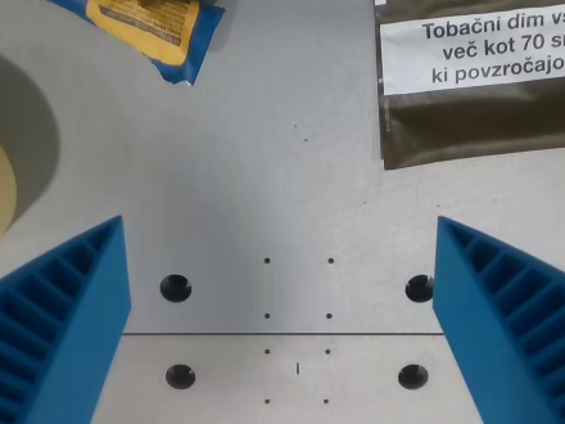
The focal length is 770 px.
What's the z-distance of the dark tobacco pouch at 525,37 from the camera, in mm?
382 millimetres
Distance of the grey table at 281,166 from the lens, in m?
0.413 metres
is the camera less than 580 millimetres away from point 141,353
yes
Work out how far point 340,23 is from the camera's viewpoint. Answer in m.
0.383 metres
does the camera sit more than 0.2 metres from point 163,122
yes
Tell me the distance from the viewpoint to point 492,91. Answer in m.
0.392 metres
